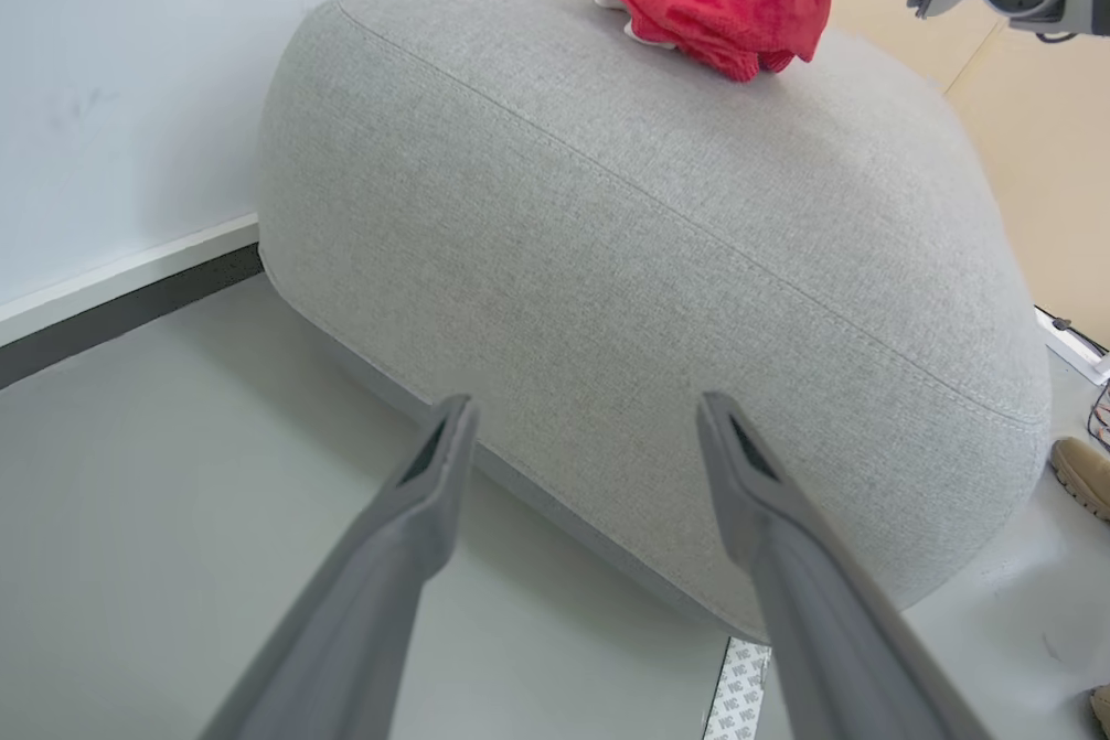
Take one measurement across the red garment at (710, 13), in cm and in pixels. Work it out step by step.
Actual size ≈ 12.5 cm
Opposite edges: (629, 13), (829, 13)
Apparent size = 829 − 629 = 200 px
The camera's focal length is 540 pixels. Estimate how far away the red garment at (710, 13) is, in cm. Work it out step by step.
Distance from the camera = focal length × actual size / apparent size = 540 × 12.5 / 200 = 33.8 cm
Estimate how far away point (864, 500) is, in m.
0.286
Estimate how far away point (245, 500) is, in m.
0.413
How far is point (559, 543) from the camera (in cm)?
47.7
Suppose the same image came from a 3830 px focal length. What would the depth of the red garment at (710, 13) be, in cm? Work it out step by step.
Distance from the camera = focal length × actual size / apparent size = 3830 × 12.5 / 200 = 239.4 cm
